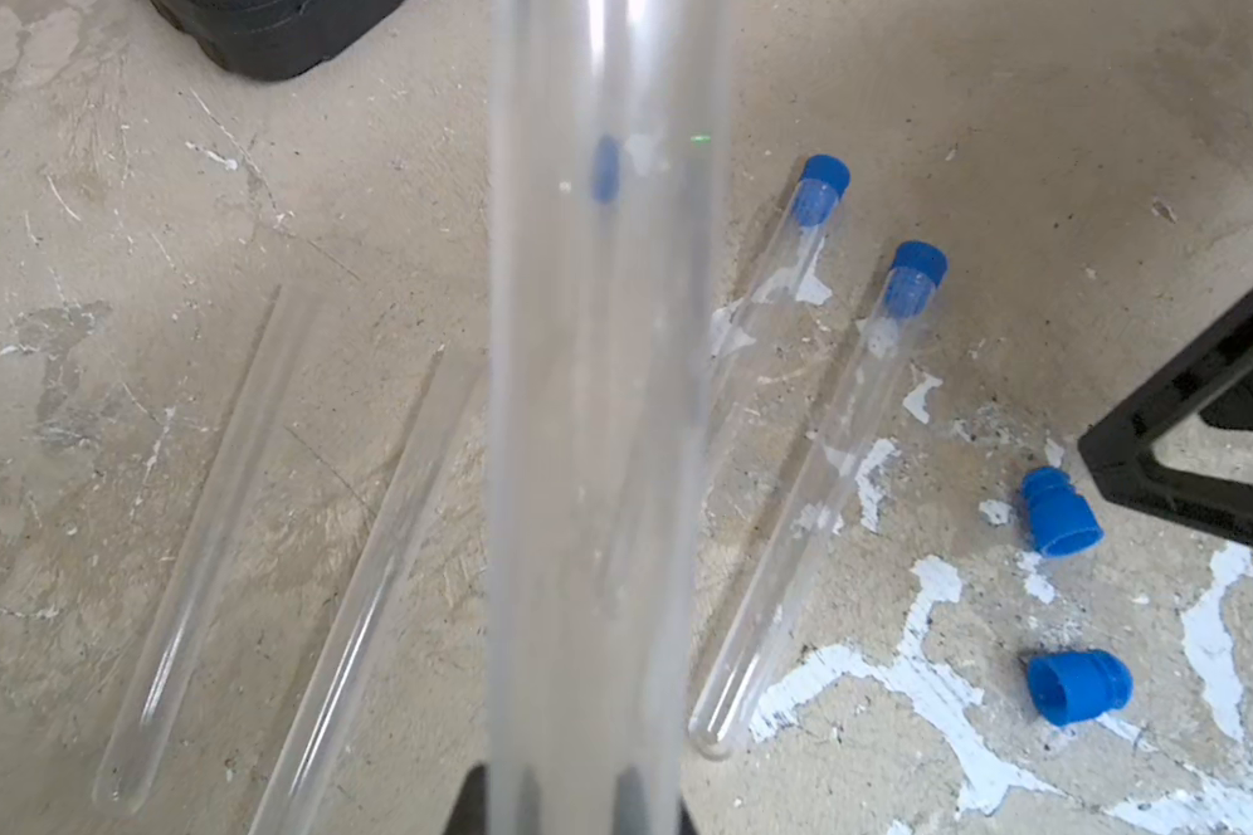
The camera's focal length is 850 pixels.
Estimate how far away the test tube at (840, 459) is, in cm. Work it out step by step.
Physical size ~ 16.0 cm
Edges: (704, 753), (938, 250)
Size in the image = sqrt((938 - 704)**2 + (753 - 250)**2) = 555 px
Depth = focal length * physical size / size in the image = 850 * 16.0 / 555 = 24.5 cm
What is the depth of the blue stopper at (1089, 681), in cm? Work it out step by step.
Physical size ~ 2.5 cm
Edges: (1030, 696), (1129, 671)
Size in the image = sqrt((1129 - 1030)**2 + (696 - 671)**2) = 102 px
Depth = focal length * physical size / size in the image = 850 * 2.5 / 102 = 20.8 cm
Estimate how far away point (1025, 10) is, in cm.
33.6
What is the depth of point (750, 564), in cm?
24.3
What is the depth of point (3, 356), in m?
0.288
